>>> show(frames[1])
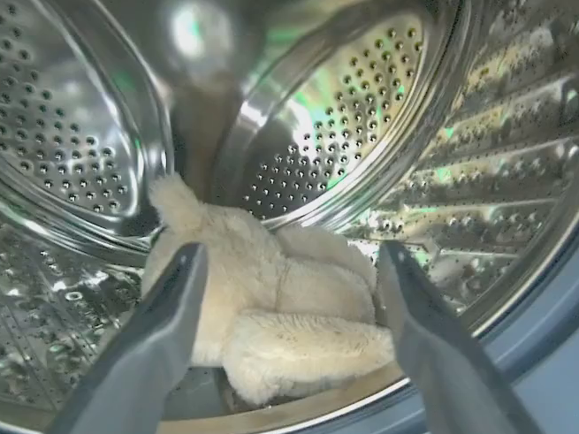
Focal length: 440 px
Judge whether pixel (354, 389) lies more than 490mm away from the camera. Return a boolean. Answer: False
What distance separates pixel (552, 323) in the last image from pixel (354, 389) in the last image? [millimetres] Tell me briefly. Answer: Just about 107mm.
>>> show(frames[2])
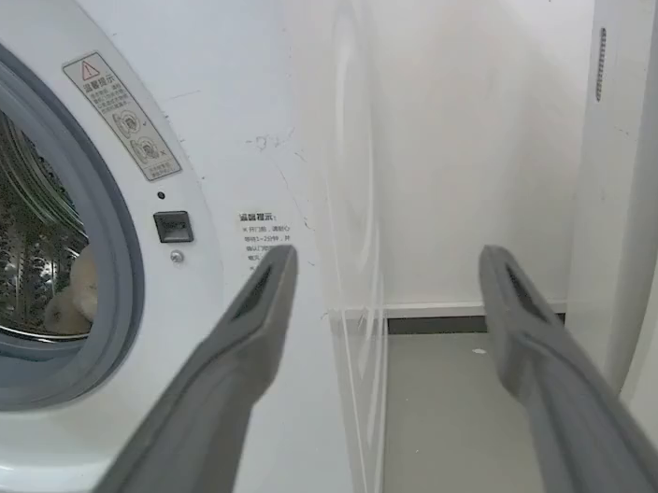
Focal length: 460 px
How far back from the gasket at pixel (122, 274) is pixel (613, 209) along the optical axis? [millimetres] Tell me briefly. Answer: It's 138mm farther away.
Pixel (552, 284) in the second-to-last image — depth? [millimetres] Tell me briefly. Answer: Roughly 193mm.
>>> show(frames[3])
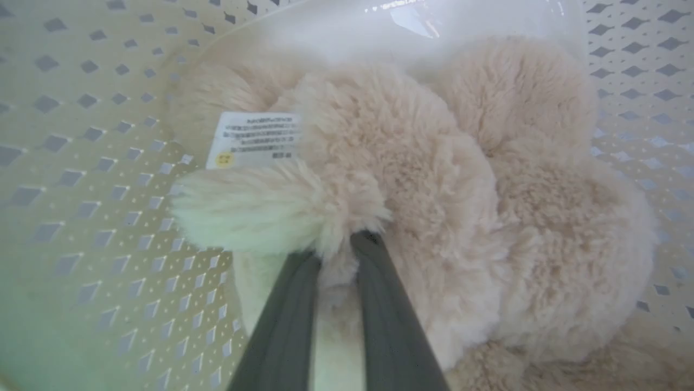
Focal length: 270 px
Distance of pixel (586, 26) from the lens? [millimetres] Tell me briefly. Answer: 146mm, roughly.
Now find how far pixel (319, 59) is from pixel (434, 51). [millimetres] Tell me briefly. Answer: Roughly 71mm.
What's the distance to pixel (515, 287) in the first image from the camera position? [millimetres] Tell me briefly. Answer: Somewhere near 208mm.
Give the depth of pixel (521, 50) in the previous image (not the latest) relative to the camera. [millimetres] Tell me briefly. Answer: Close to 681mm.
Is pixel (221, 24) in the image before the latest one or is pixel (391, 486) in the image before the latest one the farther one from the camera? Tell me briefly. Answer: My answer is pixel (391, 486) in the image before the latest one.
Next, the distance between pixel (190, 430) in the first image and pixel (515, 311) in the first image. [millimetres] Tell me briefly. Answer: 177mm
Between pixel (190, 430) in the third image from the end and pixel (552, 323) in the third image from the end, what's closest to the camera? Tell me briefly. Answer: Going with pixel (552, 323) in the third image from the end.
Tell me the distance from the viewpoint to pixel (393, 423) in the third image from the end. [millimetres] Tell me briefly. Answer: Depth: 220mm.
